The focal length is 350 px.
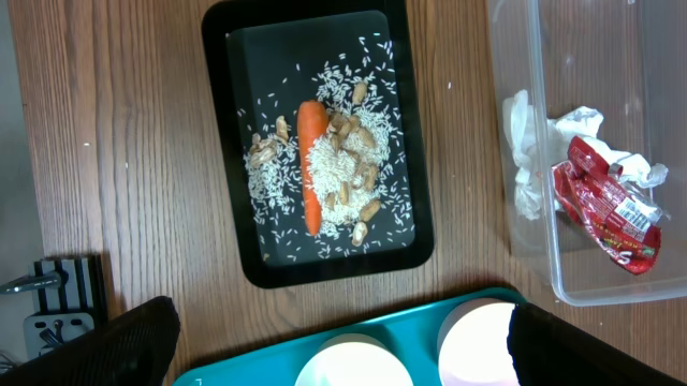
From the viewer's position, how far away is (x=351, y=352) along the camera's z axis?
33.3cm

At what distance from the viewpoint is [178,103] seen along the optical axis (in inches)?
14.00

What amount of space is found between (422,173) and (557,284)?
0.513ft

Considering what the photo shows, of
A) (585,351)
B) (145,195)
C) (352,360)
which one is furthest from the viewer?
(145,195)

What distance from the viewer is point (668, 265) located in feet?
1.245

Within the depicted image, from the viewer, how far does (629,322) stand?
15.24 inches

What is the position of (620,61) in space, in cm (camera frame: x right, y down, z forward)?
(28.9, -13.9, 36.1)

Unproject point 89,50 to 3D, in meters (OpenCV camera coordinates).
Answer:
(-0.258, -0.145, 0.349)

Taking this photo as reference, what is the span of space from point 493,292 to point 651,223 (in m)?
0.153

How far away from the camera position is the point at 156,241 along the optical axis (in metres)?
0.368

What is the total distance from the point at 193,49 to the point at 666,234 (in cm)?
53.6

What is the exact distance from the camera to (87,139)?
35.7cm

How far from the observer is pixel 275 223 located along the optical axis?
367 millimetres

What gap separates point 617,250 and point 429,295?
0.580 feet

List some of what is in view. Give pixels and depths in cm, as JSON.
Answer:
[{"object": "carrot", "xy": [311, 128], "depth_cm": 33.0}, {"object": "red wrapper", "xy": [607, 204], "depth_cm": 30.4}, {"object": "black tray", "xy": [232, 161], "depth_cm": 35.6}]

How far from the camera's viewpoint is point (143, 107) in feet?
1.165

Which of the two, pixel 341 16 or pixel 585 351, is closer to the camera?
pixel 585 351

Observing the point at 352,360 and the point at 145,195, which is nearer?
the point at 352,360
